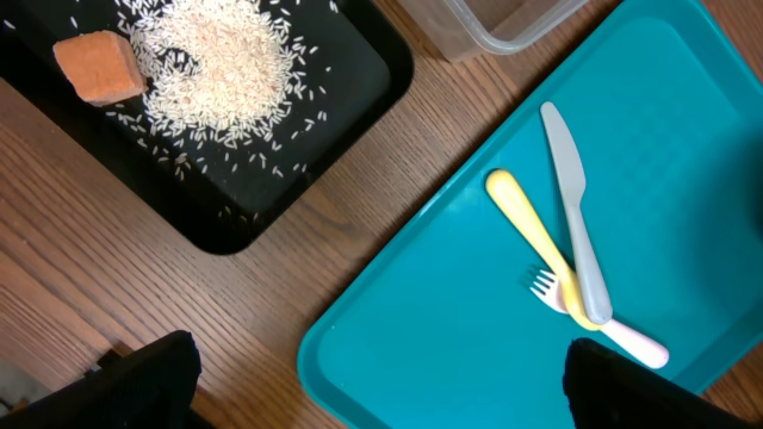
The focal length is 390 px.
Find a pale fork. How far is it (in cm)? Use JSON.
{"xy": [647, 350], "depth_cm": 33.6}
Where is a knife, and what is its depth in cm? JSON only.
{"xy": [568, 165], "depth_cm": 29.8}
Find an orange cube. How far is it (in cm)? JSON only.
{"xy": [93, 55], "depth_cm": 23.3}
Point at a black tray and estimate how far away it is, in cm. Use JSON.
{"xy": [221, 206], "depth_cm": 28.3}
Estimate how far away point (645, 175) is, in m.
0.309
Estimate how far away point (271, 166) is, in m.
0.280
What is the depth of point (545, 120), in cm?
29.0
